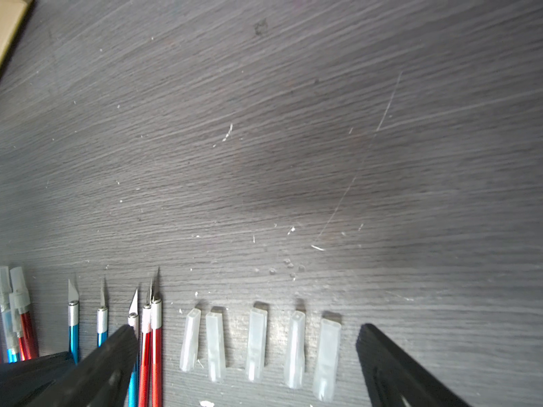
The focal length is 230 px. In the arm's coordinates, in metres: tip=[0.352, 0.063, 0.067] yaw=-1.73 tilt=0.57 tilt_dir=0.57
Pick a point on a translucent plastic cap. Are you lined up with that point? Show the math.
Translucent plastic cap: pixel (293, 369)
Going straight down, the gripper lands at: (288, 285)
Offset right in the picture ≈ 0.006 m
Offset up in the picture ≈ -0.048 m
Picture right, in the arm's axes = (cos(yaw), sin(yaw)) = (cos(-1.73), sin(-1.73)) = (-0.159, -0.987)
Picture up, in the arm's axes = (-sin(yaw), cos(yaw)) = (0.987, -0.159)
Move = offset right × picture right + offset up × picture up = 0.006 × (-0.159, -0.987) + (-0.048) × (0.987, -0.159) = (-0.048, 0.002) m
Goal = tip + move = (0.352, 0.063) + (-0.048, 0.002) = (0.304, 0.065) m
Distance to move = √((-0.048)² + 0.002²) = 0.048 m
Lined up (within 0.02 m)? 0.048 ≥ 0.02, so no
